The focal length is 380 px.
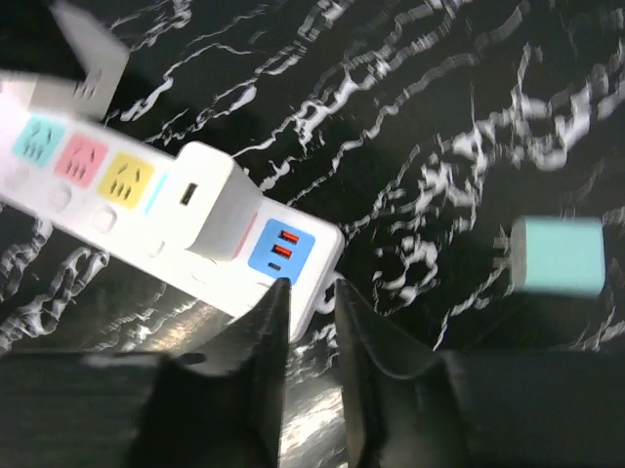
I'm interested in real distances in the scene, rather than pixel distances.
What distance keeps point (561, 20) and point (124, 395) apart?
35.6 cm

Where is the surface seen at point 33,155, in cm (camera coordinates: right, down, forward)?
(-20.7, -6.1, 27.7)

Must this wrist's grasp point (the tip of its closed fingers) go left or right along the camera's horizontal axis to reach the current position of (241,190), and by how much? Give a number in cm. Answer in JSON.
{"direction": "left", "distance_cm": 3.9}

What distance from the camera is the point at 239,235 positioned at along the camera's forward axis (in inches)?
8.89

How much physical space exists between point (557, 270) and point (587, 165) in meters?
0.088

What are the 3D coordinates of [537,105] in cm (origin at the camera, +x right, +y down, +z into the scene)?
(15.5, -9.3, 26.6)

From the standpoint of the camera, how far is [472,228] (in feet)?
0.840

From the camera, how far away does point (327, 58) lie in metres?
0.297

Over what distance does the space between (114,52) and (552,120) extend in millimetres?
317

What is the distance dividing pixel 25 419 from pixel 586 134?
1.046 ft

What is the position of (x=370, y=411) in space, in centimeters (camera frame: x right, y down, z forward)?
(0.9, 2.8, 6.0)

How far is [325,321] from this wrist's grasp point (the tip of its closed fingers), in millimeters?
115

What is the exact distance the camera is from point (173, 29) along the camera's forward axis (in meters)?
0.324

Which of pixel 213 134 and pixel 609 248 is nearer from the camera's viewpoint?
pixel 609 248

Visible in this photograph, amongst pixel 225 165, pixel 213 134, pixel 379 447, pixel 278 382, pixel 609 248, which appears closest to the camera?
pixel 379 447

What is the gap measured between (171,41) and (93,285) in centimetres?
21.1

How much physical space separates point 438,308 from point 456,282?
21mm

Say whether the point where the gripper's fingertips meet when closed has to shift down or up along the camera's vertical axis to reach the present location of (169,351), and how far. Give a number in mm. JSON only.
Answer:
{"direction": "down", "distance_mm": 61}

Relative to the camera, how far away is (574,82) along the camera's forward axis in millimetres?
265

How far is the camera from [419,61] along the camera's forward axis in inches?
11.24

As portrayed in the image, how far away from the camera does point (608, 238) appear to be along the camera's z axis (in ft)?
0.795

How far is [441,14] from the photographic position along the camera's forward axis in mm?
291

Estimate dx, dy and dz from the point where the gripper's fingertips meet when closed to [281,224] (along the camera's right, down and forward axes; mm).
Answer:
(-19, -27, 81)

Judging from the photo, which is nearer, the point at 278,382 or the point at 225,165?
the point at 278,382

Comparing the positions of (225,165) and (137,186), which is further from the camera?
(137,186)

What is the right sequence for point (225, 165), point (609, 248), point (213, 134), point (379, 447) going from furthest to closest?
point (213, 134) > point (609, 248) > point (225, 165) > point (379, 447)

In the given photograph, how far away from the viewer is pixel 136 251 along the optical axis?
25.2cm
